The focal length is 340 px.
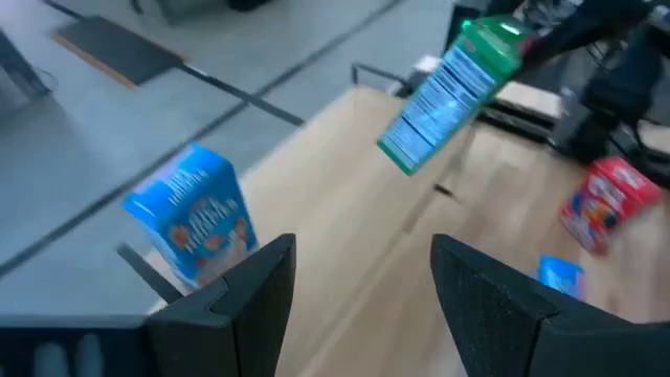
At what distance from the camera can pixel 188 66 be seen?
8.422 ft

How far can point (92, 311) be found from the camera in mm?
1350

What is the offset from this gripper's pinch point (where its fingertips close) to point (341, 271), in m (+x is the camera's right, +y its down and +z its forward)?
(-0.005, 0.060, 0.225)

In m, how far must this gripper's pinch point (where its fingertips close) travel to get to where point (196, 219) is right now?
0.189

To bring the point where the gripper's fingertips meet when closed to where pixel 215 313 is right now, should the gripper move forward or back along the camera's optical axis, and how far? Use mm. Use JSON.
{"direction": "back", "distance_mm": 51}

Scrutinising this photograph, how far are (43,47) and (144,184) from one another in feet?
11.982

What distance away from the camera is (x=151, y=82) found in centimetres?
244.3

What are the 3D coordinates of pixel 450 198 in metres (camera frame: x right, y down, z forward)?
(0.194, 0.012, 0.579)

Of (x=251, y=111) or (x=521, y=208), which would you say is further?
(x=251, y=111)

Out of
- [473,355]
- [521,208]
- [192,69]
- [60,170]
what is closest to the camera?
[473,355]

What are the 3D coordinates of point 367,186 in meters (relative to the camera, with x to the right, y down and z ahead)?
(0.037, -0.005, 0.404)

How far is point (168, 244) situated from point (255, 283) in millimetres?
201

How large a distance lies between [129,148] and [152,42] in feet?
4.369

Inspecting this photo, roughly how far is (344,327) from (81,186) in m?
1.942

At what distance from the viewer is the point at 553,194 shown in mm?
578

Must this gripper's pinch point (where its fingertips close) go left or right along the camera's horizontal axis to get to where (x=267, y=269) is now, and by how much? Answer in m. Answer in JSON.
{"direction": "left", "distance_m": 0.026}

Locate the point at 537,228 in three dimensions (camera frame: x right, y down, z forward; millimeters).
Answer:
(318, 59, 534)

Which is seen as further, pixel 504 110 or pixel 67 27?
pixel 67 27

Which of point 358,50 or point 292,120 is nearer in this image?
point 292,120

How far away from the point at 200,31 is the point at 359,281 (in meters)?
3.227

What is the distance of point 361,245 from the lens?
1.156 ft

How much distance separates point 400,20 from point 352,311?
3098 millimetres

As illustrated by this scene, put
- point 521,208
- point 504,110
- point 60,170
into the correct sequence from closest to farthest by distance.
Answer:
point 521,208 → point 504,110 → point 60,170

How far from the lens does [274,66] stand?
8.295ft

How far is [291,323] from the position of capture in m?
0.302

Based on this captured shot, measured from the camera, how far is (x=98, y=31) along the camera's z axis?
295.1cm

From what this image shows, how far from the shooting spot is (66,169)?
1887 millimetres
